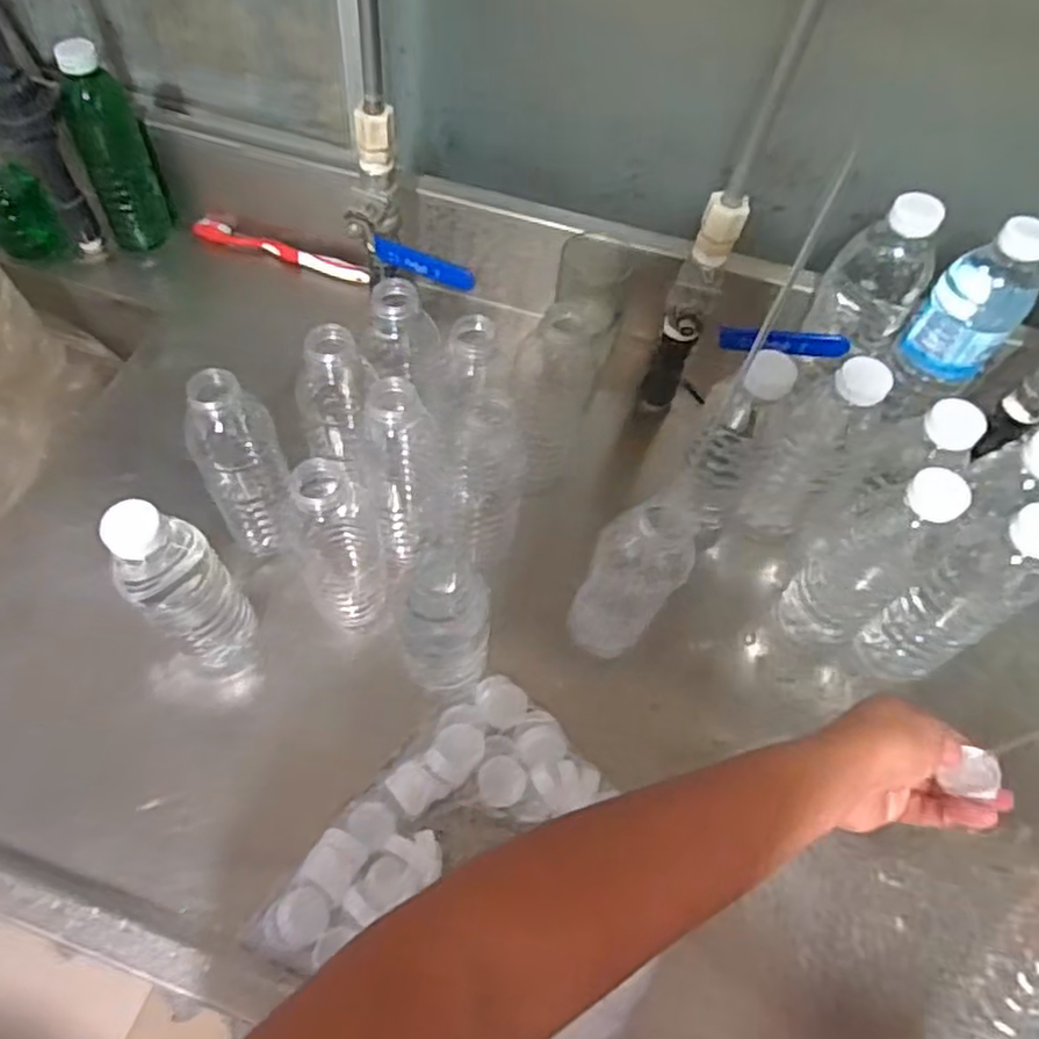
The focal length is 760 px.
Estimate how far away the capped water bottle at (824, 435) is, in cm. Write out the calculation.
Endpoints: (874, 357), (747, 529)
Physical span ≈ 15.1 cm
Span in the image = √((874 − 747)² + (529 − 357)²) = 214 px
Distance from the camera = focal length × physical span ÷ span in the image = 760 × 15.1 ÷ 214 = 53.6 cm
